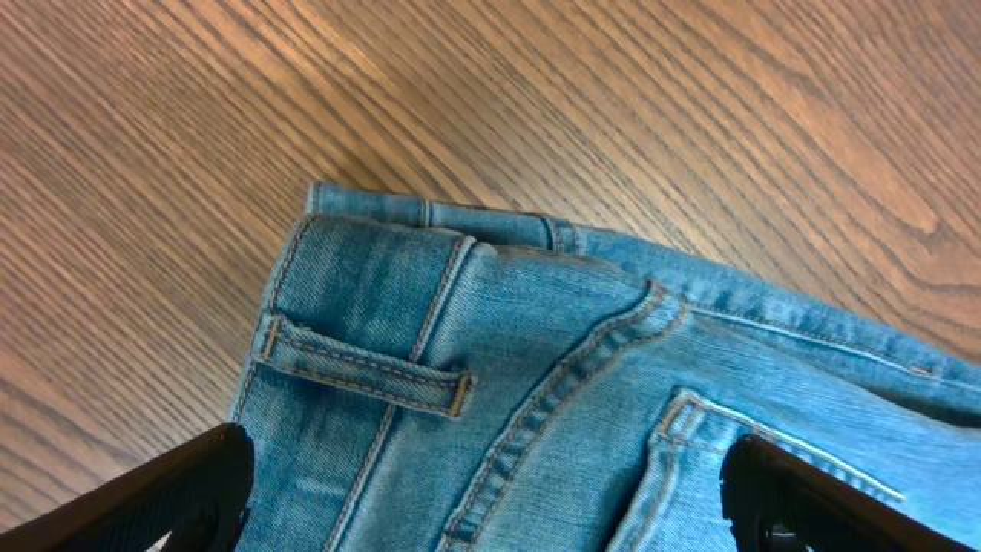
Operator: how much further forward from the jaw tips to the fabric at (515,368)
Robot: 0.075 m
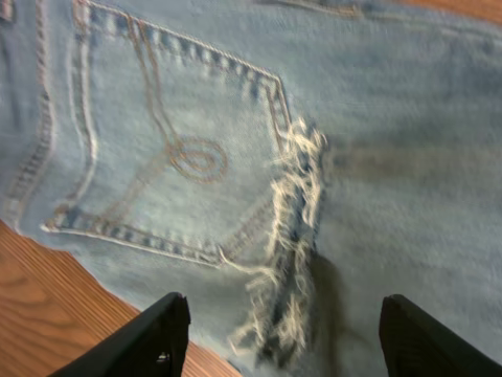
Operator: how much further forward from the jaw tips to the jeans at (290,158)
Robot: 0.115 m
